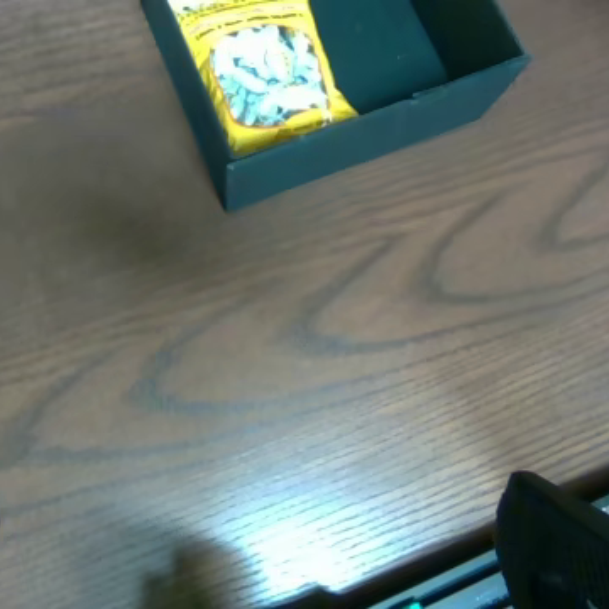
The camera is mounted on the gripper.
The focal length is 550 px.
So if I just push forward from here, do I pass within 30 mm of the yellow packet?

no

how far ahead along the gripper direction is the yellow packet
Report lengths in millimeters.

346

